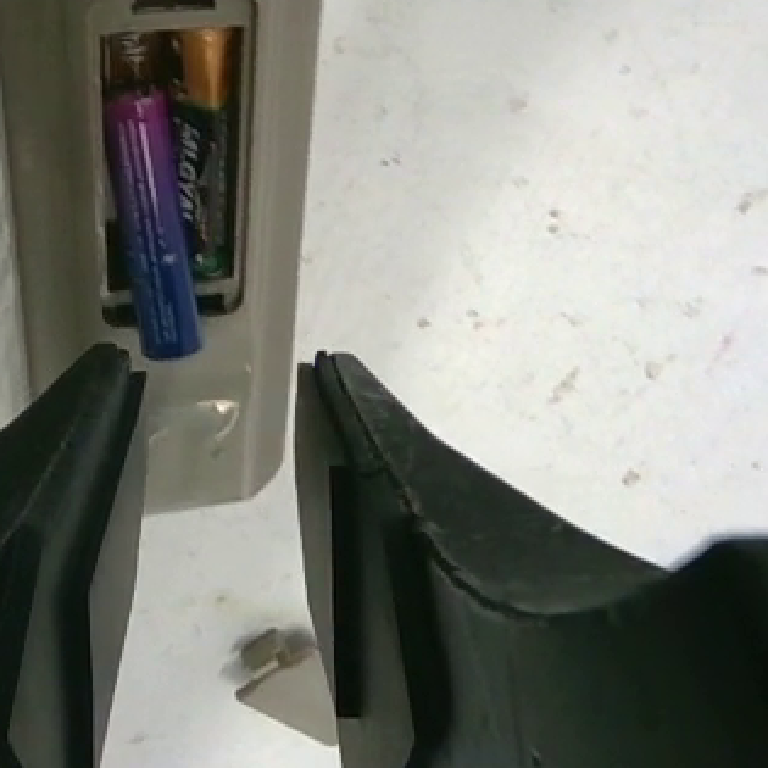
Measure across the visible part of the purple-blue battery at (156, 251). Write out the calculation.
True size ≈ 4.3 cm
Edges: (132, 91), (173, 359)
Apparent size = √((173 − 132)² + (359 − 91)²) = 271 px
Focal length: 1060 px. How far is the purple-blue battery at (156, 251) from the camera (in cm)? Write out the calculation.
Depth = focal length × true size ÷ apparent size = 1060 × 4.3 ÷ 271 = 16.8 cm
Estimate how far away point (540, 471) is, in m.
0.261
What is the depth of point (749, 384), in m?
0.262
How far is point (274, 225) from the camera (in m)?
0.177
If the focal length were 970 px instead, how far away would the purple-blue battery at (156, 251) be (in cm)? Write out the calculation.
Depth = focal length × true size ÷ apparent size = 970 × 4.3 ÷ 271 = 15.4 cm
